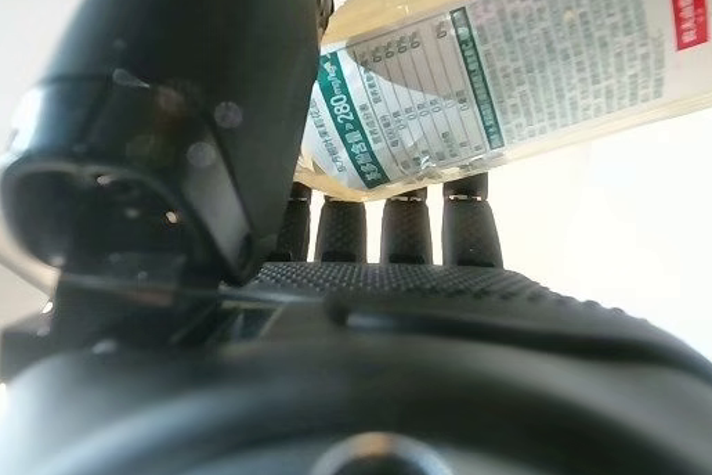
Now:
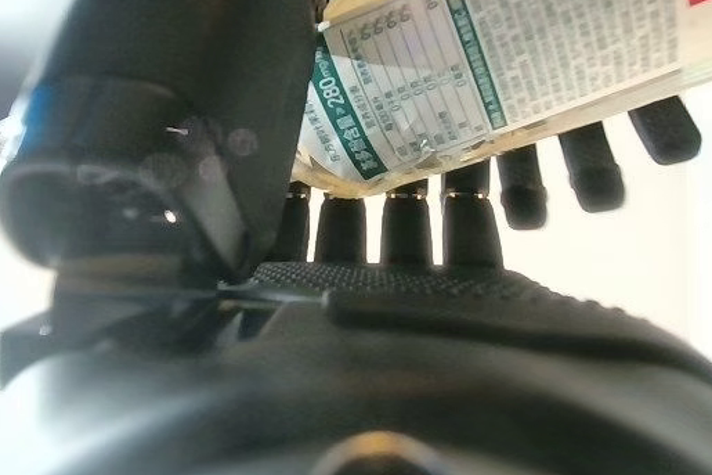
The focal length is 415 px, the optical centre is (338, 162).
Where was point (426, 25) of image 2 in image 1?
moved
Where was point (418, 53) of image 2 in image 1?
moved
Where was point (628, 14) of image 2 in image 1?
moved
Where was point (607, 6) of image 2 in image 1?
moved
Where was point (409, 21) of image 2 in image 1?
moved
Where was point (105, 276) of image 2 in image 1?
moved
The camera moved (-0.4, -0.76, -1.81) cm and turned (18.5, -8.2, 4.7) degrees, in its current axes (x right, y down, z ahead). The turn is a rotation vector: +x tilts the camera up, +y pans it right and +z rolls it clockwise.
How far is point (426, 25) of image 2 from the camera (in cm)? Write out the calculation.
Same point in image 1: it moved, so can't triangulate
Depth by eye ≈ 8.5 cm
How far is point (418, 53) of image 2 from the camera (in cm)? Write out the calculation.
Same point in image 1: it moved, so can't triangulate
Depth by eye ≈ 8.8 cm
